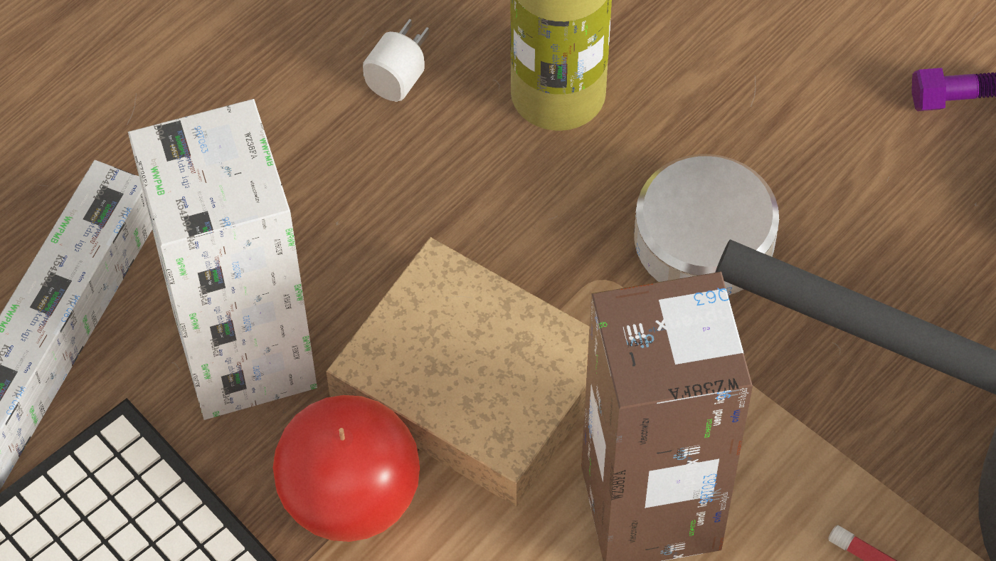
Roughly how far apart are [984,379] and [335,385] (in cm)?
36.8

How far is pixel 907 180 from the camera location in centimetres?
147.7

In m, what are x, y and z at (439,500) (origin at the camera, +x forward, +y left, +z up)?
(1.371, 0.033, -0.125)

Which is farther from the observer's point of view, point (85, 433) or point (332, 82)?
point (332, 82)

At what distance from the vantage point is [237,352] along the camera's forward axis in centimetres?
134.1

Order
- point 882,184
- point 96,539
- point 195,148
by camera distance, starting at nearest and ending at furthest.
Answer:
1. point 195,148
2. point 96,539
3. point 882,184

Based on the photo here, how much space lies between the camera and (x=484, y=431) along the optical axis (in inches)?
53.36

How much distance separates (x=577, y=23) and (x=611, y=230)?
0.443 ft

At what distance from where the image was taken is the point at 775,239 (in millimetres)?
1431

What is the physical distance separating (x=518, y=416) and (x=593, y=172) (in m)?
0.19

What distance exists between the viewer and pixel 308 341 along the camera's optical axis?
1.36 metres

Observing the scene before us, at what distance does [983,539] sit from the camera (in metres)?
1.36

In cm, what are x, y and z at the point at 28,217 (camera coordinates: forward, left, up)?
(146.7, 28.6, 3.8)

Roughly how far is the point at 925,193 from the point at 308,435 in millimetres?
422

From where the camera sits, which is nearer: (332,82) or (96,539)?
(96,539)

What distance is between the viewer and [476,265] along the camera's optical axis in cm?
140.9

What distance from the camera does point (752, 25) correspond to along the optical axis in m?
1.53
